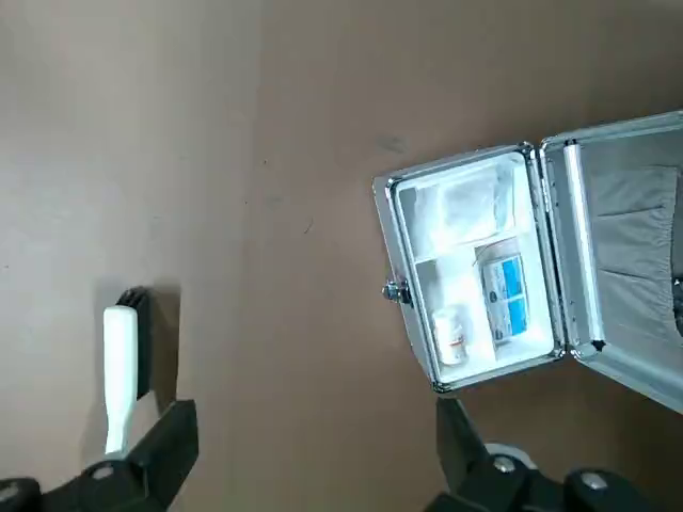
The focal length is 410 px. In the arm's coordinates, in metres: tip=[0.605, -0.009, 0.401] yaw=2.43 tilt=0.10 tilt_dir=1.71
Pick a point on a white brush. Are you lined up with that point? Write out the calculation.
White brush: at (120, 317)
Going straight down, the gripper lands at: (315, 246)
Offset right in the picture ~ -0.235 m
Offset up in the picture ~ -0.073 m
Picture right, in the arm's axes = (cos(yaw), sin(yaw)) = (cos(2.43), sin(2.43)) = (-0.757, 0.653)
Picture up, in the arm's axes = (-sin(yaw), cos(yaw)) = (-0.653, -0.757)
Move = offset right * picture right + offset up * picture up = -0.235 * (-0.757, 0.653) + (-0.073) * (-0.653, -0.757) = (0.226, -0.098) m
Goal = tip + move = (0.605, -0.009) + (0.226, -0.098) = (0.831, -0.107) m
Distance to move = sqrt(0.226**2 + (-0.098)**2) = 0.246 m
Lined up (within 0.02 m)? 0.246 >= 0.02, so no
